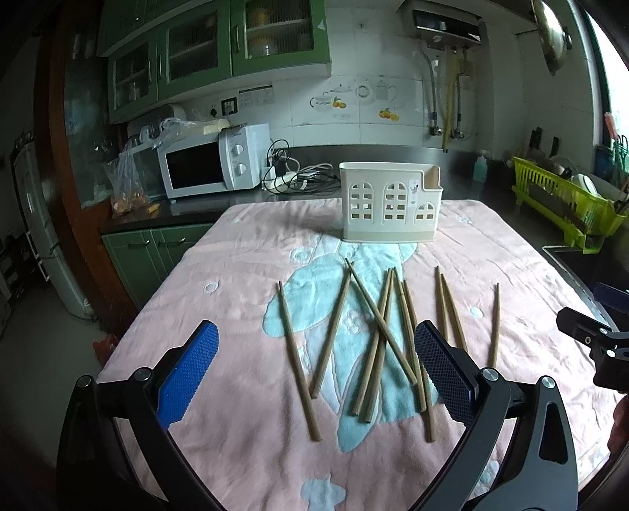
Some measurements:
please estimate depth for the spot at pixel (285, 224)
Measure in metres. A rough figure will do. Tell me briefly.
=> Approximately 0.56m.
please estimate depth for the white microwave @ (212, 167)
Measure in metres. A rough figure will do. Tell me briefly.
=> Approximately 0.84m.
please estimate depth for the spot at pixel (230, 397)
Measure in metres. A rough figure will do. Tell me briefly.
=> Approximately 0.21m.
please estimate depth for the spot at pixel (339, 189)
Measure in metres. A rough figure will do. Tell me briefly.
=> Approximately 0.83m.
